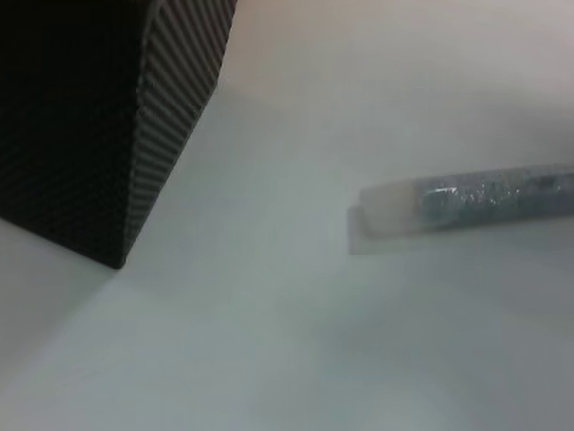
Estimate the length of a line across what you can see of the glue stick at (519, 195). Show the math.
True size ≈ 1.6 cm
Edge pixels: (516, 169), (522, 220)
Apparent size = √((522 − 516)² + (220 − 169)²) = 51 px
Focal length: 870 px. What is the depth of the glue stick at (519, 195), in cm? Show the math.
Depth = focal length × true size ÷ apparent size = 870 × 1.6 ÷ 51 = 27.3 cm
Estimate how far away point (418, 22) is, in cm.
28.9
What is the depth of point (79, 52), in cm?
16.3
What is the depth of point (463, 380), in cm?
24.4
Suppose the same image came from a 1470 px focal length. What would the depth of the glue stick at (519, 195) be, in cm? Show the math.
Depth = focal length × true size ÷ apparent size = 1470 × 1.6 ÷ 51 = 46.1 cm
